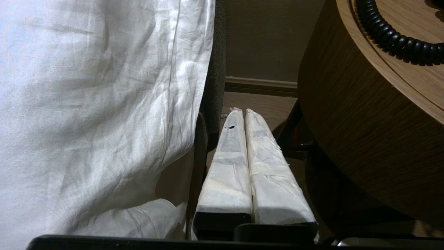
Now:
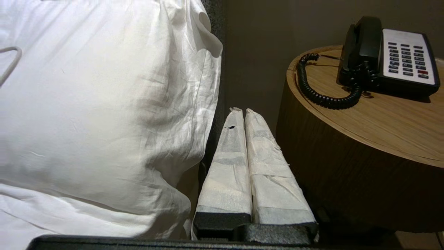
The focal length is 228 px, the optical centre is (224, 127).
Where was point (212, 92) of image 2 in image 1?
[203, 31]
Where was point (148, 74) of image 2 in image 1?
[48, 14]
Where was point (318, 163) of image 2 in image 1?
[368, 147]
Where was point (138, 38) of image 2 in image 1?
out of view
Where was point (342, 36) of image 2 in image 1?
out of view
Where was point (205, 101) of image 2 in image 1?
[190, 48]
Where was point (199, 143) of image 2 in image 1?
[184, 127]
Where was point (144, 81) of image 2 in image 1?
[39, 34]
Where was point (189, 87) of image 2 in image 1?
[159, 23]
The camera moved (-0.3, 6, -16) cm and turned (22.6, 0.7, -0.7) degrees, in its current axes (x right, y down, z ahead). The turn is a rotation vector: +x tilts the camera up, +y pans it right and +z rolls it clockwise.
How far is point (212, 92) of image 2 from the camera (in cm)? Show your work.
Same point in image 1: (203, 31)
Lens distortion: small
With the camera's turn undone = (203, 31) rotated by (-22.6, -0.7, 0.7) degrees = (202, 126)
Disparity in y = 126 - 92 = 34 px
Pixels from centre = 126 - 127 = -1 px
Depth = (focal length * move down - pixels from centre * move ahead) / disparity = (228 * 6 - (-1) * (-16)) / 34 = (1368 - 16) / 34 = 1352 / 34 = 39.8 cm
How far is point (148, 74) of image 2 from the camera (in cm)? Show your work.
Same point in image 1: (48, 14)
Lens distortion: small
With the camera's turn undone = (48, 14) rotated by (-22.6, -0.7, 0.7) degrees = (63, 110)
Disparity in x = 63 - 148 = -85 px
Pixels from centre = 63 - 224 = -161 px
Depth = (focal length * move right - pixels from centre * move ahead) / disparity = (228 * (-0.3) - (-161) * (-16)) / (-85) = (-68.4 - 2576) / (-85) = -2644.4 / (-85) = 31.1 cm
